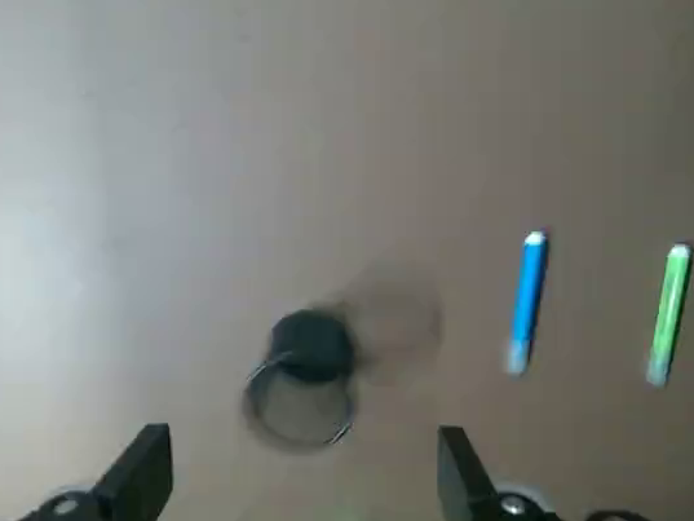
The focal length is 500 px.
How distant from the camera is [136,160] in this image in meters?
0.41

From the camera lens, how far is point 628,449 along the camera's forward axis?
1.577 ft

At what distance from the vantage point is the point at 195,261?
0.44m

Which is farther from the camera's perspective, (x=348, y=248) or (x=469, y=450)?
(x=348, y=248)

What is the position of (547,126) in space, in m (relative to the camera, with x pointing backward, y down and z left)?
(-0.396, -0.106, -0.158)

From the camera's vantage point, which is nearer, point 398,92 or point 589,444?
point 398,92

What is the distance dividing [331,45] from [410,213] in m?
0.15

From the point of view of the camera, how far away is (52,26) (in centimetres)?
38.4

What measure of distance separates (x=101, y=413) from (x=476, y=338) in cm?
37.0

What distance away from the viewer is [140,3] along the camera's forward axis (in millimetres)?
377

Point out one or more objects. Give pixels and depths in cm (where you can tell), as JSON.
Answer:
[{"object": "green marker", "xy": [667, 314], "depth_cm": 43.9}, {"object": "blue marker", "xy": [525, 301], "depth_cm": 44.0}, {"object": "black mesh pen holder", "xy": [301, 376]}]

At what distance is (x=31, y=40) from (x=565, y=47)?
0.41m

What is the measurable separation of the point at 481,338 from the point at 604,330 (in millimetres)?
107

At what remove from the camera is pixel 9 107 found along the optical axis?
0.40 m

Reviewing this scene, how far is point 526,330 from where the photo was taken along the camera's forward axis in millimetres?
448

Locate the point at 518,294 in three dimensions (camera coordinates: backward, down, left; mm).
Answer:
(-438, 29, -149)

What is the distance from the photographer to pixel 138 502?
11.7 centimetres

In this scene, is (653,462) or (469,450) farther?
(653,462)
